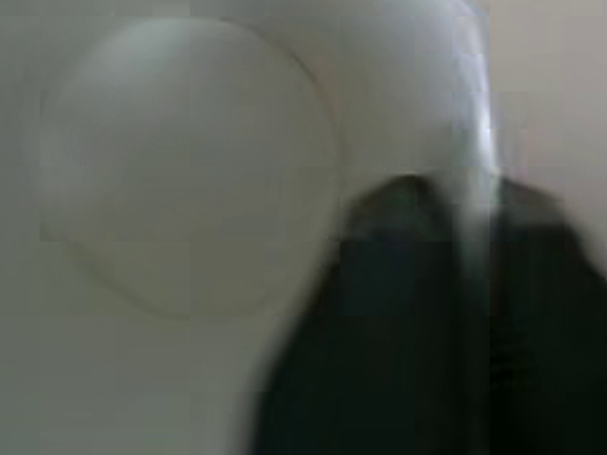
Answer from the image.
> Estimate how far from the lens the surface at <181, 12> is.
5.2 inches, roughly.
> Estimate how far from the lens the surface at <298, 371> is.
2.7 inches, roughly.
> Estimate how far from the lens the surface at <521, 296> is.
2.8 inches, roughly.
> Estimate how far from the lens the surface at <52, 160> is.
5.5 inches, roughly.
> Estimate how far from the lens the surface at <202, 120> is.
5.5 inches, roughly.
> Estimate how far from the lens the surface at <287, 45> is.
5.3 inches, roughly.
